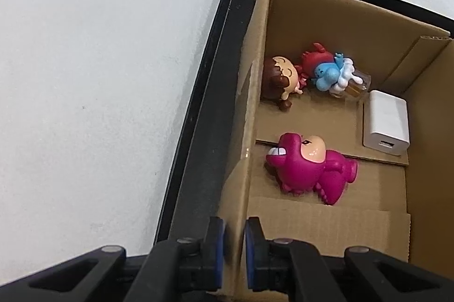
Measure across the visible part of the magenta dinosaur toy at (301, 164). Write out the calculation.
Physical size ≈ 5.7 cm
Endpoints: (275, 147), (343, 191)
Size in the image = √((343 - 275)² + (191 - 147)²) = 81 px
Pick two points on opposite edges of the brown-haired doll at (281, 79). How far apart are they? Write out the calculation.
Physical size ≈ 4.0 cm
Endpoints: (281, 56), (281, 109)
Size in the image = 109 - 56 = 53 px
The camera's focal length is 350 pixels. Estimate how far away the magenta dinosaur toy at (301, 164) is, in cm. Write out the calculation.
Depth = focal length · physical size / size in the image = 350 · 5.7 / 81 = 24.6 cm
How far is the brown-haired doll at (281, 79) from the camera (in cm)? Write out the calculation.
Depth = focal length · physical size / size in the image = 350 · 4.0 / 53 = 26.4 cm
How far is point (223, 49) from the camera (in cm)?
31.1
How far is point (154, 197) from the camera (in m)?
0.255
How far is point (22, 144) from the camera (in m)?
0.263
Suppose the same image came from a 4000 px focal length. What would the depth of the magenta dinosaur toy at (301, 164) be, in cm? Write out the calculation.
Depth = focal length · physical size / size in the image = 4000 · 5.7 / 81 = 281.5 cm
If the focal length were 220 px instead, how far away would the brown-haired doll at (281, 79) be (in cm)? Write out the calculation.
Depth = focal length · physical size / size in the image = 220 · 4.0 / 53 = 16.6 cm
